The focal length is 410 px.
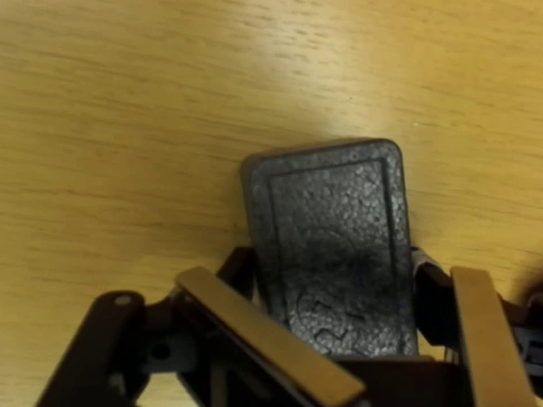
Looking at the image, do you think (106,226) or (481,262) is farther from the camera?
(481,262)

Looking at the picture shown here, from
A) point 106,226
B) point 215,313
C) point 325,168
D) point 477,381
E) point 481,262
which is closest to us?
point 477,381

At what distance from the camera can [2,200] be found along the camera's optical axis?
5.59 inches

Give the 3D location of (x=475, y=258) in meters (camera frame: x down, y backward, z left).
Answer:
(0.023, -0.179, -0.084)

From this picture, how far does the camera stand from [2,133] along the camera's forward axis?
139 millimetres

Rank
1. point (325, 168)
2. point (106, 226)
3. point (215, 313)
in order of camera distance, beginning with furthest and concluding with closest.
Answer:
point (106, 226)
point (325, 168)
point (215, 313)

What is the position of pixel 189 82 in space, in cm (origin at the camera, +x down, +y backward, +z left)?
(-4.3, -14.8, 2.9)

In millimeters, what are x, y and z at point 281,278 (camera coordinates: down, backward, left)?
(24, -130, -3)

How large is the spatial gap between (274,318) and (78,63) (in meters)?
0.110

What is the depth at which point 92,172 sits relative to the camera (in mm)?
146

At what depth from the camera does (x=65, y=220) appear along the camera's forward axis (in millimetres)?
147

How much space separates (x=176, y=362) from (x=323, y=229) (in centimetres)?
5.7

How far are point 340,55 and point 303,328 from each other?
9.8 centimetres

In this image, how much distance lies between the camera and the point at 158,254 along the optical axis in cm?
15.5

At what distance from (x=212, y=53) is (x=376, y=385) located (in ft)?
0.387

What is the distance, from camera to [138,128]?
14.7 centimetres

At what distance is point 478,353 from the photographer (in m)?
0.091

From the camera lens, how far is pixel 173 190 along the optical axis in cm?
15.3

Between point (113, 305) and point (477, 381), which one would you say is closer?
point (477, 381)

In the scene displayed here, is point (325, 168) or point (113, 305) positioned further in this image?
point (325, 168)

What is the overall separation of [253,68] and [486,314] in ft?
0.351

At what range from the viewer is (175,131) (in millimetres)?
149

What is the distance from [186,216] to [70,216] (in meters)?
0.042
